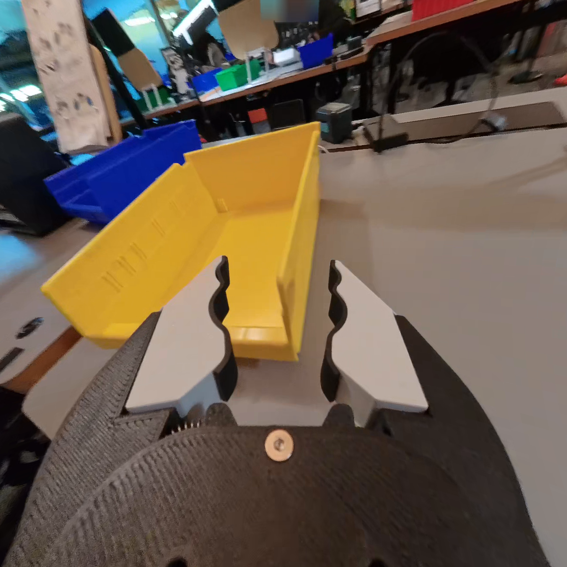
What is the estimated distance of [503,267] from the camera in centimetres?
21.6

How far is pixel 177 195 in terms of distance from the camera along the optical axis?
0.340 metres

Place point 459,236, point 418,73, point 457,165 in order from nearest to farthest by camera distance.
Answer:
point 459,236 → point 457,165 → point 418,73

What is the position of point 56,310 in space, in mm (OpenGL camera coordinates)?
(-330, -40, -345)

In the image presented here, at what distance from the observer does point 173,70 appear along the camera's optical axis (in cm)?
272.3

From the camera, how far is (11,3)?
431.2 cm

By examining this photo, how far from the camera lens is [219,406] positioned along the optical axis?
6.0cm

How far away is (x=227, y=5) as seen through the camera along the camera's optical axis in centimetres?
135.8

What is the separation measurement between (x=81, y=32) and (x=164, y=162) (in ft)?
1.523

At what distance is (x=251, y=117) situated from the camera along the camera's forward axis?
8.170 feet

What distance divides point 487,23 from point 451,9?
20.6cm

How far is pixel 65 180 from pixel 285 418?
684mm

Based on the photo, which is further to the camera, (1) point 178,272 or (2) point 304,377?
(1) point 178,272

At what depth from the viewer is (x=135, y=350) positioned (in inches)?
2.99

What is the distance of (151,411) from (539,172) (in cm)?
44.5

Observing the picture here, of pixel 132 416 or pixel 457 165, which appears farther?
pixel 457 165

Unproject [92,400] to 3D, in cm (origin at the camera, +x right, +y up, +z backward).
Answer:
(-5.0, -3.0, -6.2)
